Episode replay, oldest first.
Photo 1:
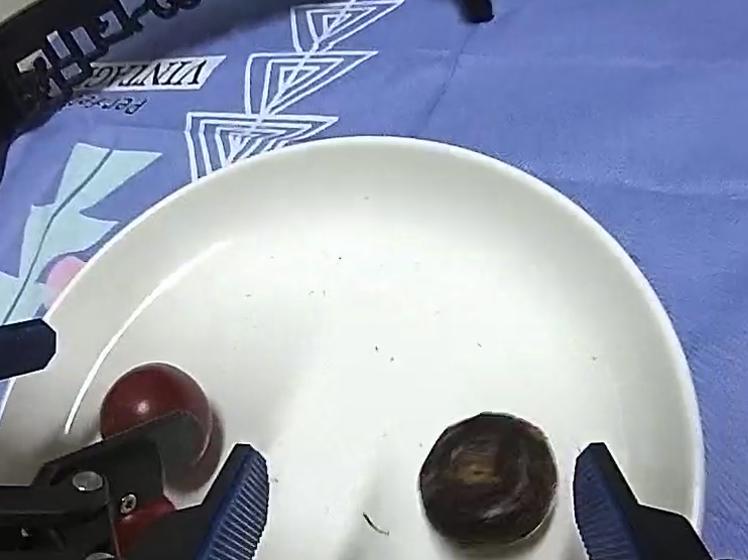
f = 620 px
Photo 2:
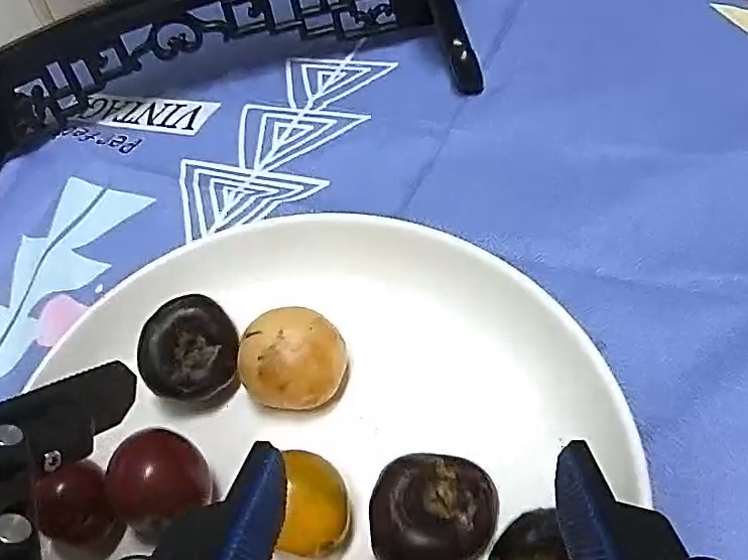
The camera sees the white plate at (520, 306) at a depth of 231 millimetres.
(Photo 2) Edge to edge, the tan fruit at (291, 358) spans 43 millimetres.
